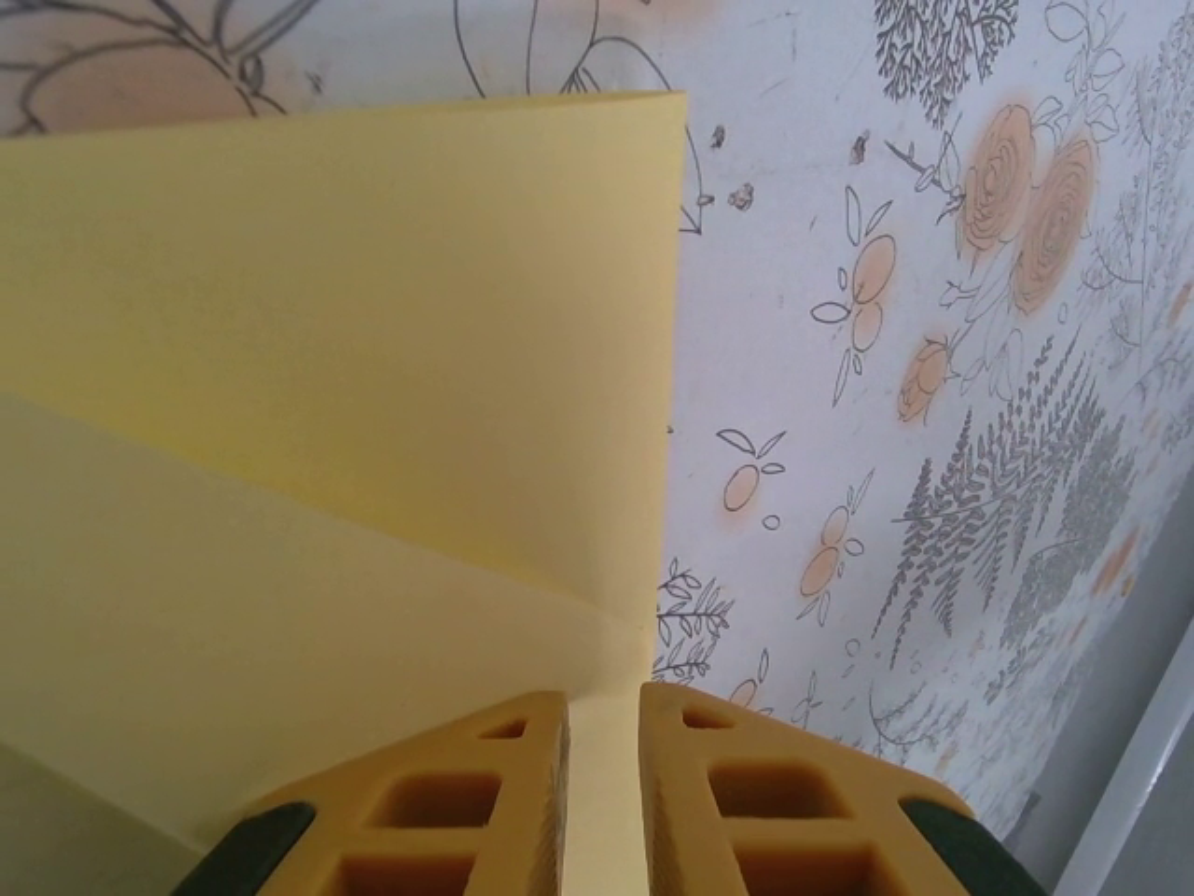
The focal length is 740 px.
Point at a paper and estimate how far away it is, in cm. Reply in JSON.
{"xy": [295, 344], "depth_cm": 5.8}
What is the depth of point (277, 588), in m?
0.062
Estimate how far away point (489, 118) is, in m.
0.062
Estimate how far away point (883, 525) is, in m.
0.163
